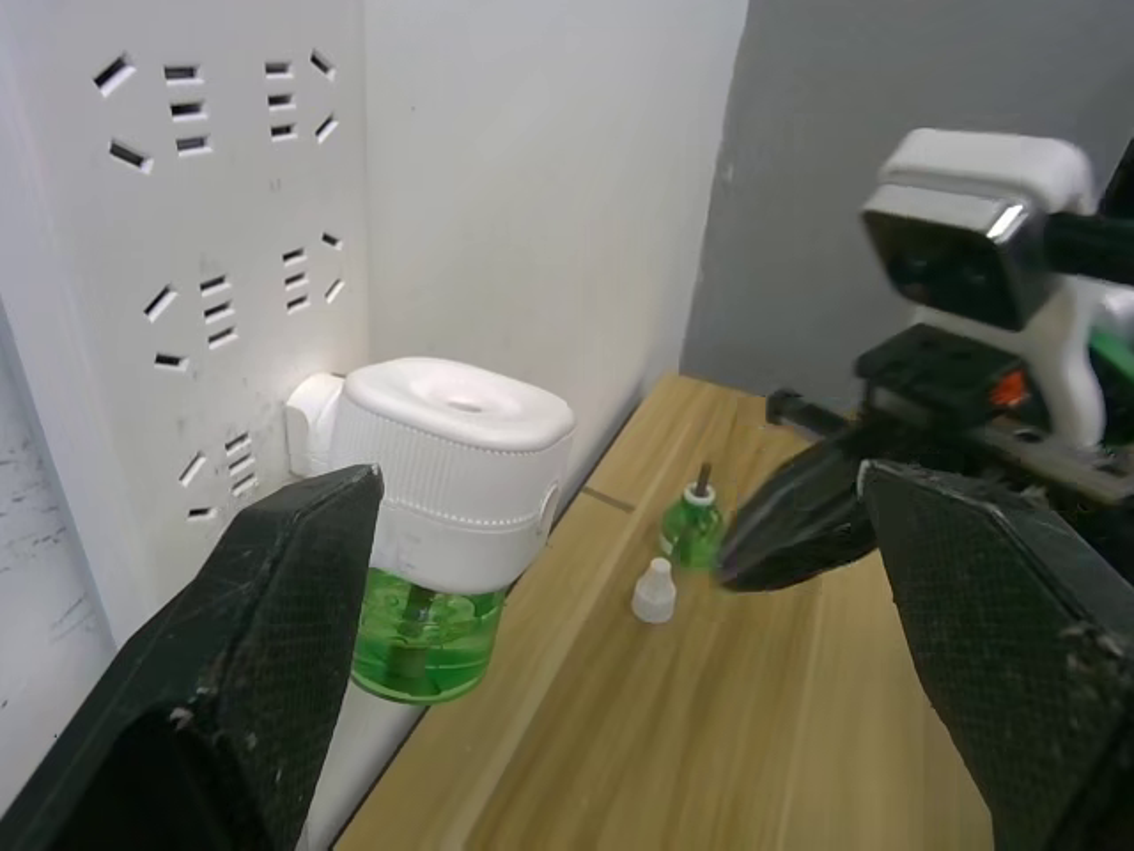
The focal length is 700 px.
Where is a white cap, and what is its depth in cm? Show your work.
Position in the image: (656, 593)
Endpoints: (649, 623), (662, 558)
Apparent size = √((662 − 649)² + (623 − 558)²) = 66 px
True size ≈ 4.4 cm
Distance from the camera = focal length × true size / apparent size = 700 × 4.4 / 66 = 46.7 cm
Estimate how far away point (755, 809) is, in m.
0.36
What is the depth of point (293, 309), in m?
0.18
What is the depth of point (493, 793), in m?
0.36
